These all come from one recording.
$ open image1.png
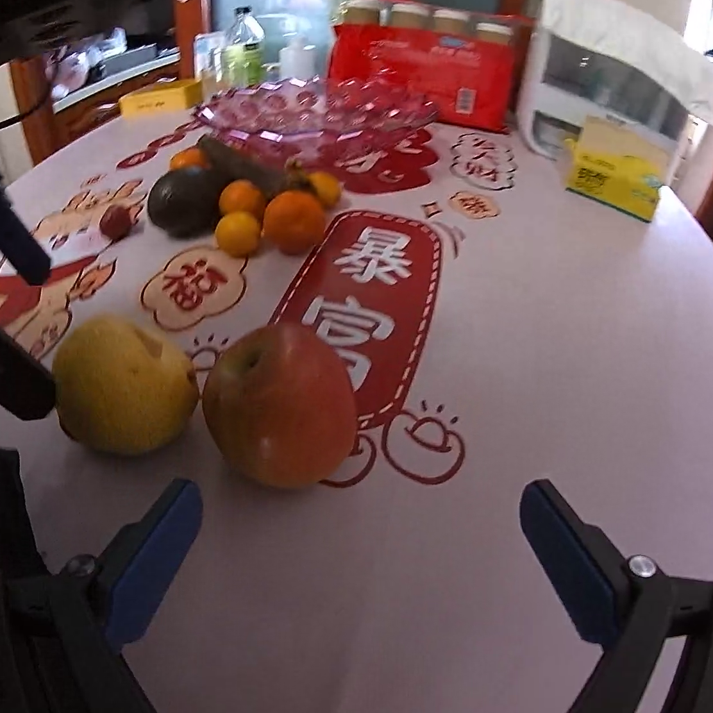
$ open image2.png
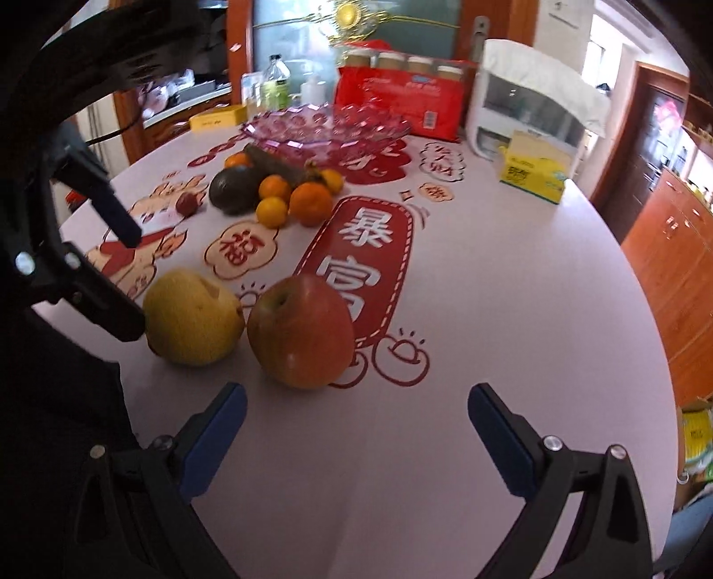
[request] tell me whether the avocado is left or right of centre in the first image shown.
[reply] Left.
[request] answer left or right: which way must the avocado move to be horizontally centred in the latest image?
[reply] Right.
